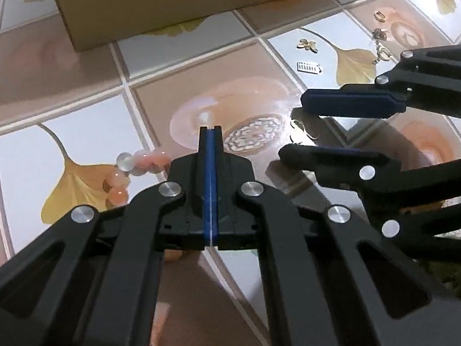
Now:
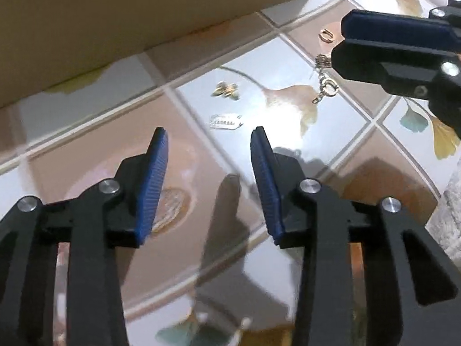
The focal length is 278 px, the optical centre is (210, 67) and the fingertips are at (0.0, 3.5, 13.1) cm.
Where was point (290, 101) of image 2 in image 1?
[356, 60]
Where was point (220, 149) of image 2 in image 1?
[306, 87]
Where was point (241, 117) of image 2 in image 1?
[320, 66]
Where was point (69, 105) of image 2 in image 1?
[173, 45]
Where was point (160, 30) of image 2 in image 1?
out of view
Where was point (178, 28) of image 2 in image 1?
out of view
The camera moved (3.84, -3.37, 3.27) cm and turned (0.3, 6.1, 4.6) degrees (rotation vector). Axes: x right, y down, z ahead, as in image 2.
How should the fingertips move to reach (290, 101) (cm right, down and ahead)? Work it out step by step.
Match in image 1: (356, 60)
Lens distortion: too large to triangulate
Estimated depth ≈ 16.7 cm
Right of the camera ≈ 5.0 cm
Down from the camera ≈ 2.1 cm
From the fingertips = (right, down, depth) − fingertips = (5.0, 2.1, 16.7) − (0.0, 3.5, 13.1) = (5.0, -1.4, 3.6) cm
Between the fingers? no
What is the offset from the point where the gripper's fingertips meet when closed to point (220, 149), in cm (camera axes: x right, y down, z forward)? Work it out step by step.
Match in image 1: (306, 87)
Lens distortion: small
Corrected for the turn = (306, 87) rotated by (-0.3, -6.1, -4.6) degrees = (275, 81)
Disparity in y = 81 − 149 = -68 px
Pixels from centre = 81 − 67 = 14 px
Depth = (focal length × move down − pixels from centre × move ahead) ÷ disparity = (278 × (-3.37) − 14 × 3.27) ÷ (-68) = (-936.86 − 45.78) ÷ (-68) = -982.64 ÷ (-68) = 14.5 cm
Right of the camera = (x − centre x) × depth ÷ focal length = (220 − 210) × 14.5 ÷ 278 = 0.5 cm
Down from the camera = (y − centre y) × depth ÷ focal length = (149 − 67) × 14.5 ÷ 278 = 4.3 cm
From the fingertips = (right, down, depth) − fingertips = (0.5, 4.3, 14.5) − (0.0, 3.5, 13.1) = (0.5, 0.8, 1.4) cm
Between the fingers? maybe
